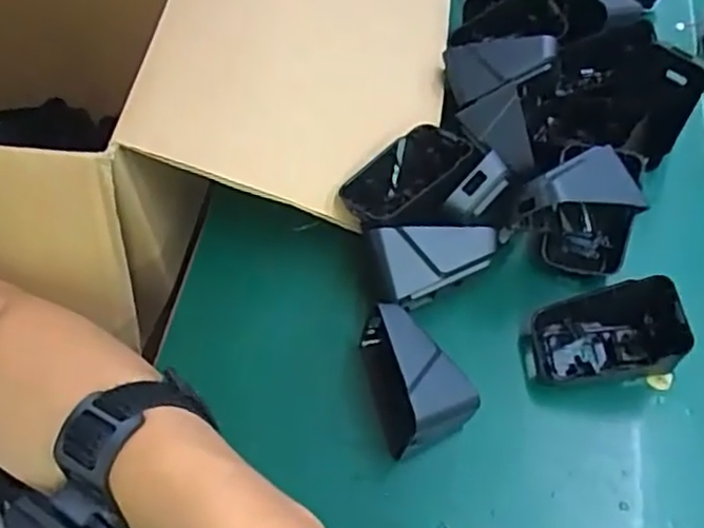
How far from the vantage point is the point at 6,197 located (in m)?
0.369

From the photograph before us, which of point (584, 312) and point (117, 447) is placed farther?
point (584, 312)

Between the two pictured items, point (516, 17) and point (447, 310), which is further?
point (516, 17)

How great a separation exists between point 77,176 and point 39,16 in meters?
0.510

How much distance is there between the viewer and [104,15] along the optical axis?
75.4 centimetres

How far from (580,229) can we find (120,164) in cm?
25.0

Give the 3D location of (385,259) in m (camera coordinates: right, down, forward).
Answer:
(0.017, -0.002, 0.366)

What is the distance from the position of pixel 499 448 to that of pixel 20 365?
0.769 feet

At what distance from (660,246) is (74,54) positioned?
26.42 inches

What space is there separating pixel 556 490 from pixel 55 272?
0.289m

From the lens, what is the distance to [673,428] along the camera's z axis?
351 mm

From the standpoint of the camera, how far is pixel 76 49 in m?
0.797

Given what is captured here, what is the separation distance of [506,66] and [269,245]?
0.182 meters

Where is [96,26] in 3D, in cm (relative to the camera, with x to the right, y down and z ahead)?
(-28.0, -26.0, 77.0)

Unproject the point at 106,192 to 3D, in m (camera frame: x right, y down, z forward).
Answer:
(-0.128, -0.037, 0.366)

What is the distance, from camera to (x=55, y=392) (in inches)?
12.40

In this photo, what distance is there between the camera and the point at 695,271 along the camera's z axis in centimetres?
40.2

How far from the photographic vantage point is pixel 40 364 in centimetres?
32.2

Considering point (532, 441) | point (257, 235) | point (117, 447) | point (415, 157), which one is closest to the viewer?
point (117, 447)

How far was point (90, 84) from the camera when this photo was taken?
835 mm

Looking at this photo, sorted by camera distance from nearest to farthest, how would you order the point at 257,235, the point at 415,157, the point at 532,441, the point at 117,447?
1. the point at 117,447
2. the point at 532,441
3. the point at 415,157
4. the point at 257,235

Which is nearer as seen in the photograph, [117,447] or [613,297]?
[117,447]

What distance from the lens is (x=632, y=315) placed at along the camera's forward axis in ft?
1.168
